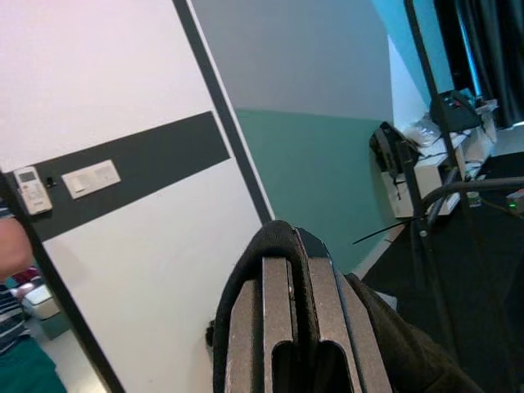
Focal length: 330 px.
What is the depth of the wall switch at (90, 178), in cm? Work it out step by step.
Actual size ≈ 7.9 cm
Edge pixels: (86, 167), (96, 190)
Size in pixels = √((96 − 86)² + (190 − 167)²) = 25 px
Distance = focal length × actual size / size in pixels = 330 × 7.9 / 25 = 104.3 cm
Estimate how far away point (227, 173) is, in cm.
139.7
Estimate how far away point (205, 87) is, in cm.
135.6
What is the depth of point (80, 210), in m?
1.025
